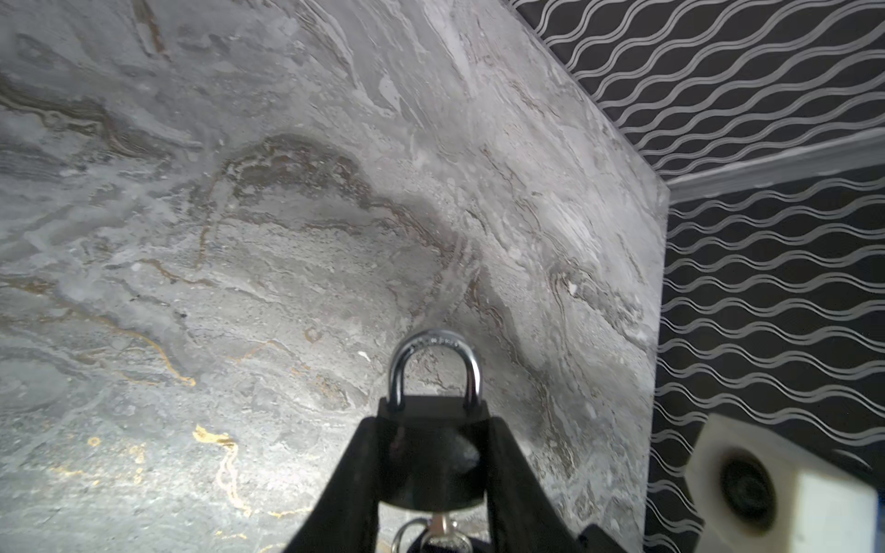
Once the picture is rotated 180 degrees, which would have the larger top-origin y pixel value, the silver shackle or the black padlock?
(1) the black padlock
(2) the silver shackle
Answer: 2
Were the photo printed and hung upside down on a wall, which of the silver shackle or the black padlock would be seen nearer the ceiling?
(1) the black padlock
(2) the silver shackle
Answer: 1
